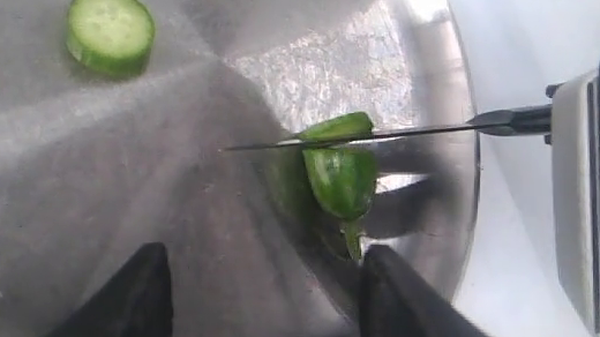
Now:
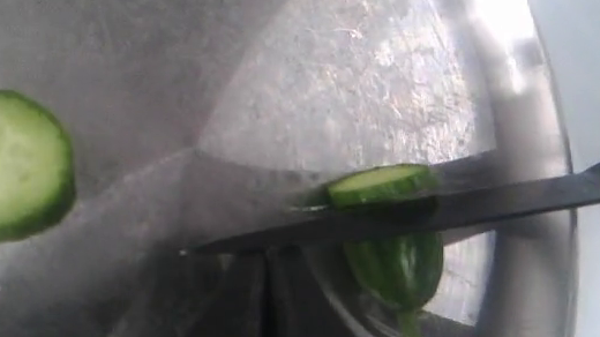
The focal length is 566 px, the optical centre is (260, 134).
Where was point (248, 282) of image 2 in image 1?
on the gripper
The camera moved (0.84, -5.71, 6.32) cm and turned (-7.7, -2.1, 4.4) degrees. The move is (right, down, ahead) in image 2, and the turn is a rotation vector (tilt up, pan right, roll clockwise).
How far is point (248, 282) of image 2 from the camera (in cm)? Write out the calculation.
Match in image 1: it moves with the camera, so can't triangulate
Estimated depth ≈ 9.7 cm
